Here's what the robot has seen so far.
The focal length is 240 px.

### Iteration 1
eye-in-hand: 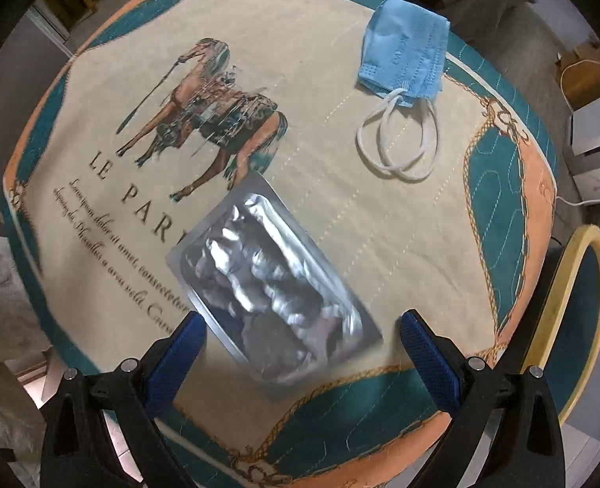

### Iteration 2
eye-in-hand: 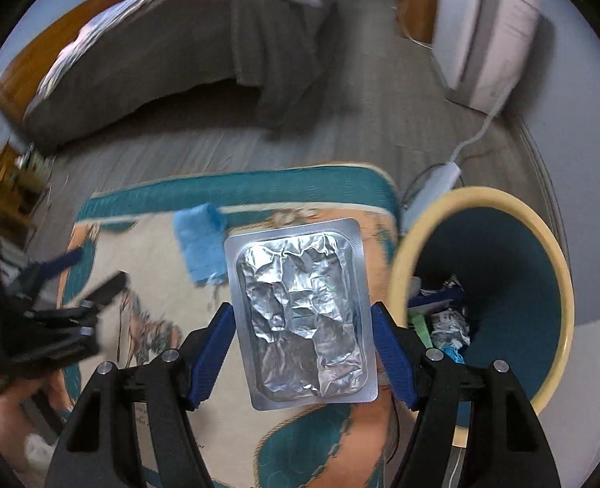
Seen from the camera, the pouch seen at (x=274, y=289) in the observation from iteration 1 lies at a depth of 106 millimeters.
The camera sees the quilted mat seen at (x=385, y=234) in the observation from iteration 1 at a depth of 115 millimeters.
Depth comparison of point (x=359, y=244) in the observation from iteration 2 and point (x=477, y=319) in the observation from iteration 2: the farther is point (x=477, y=319) in the observation from iteration 2.
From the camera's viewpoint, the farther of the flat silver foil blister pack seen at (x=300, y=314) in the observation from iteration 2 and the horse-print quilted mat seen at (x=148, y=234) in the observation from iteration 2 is the horse-print quilted mat.
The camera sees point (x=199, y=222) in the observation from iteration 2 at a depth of 210 millimeters.
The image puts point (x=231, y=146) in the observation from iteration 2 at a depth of 616 millimeters.
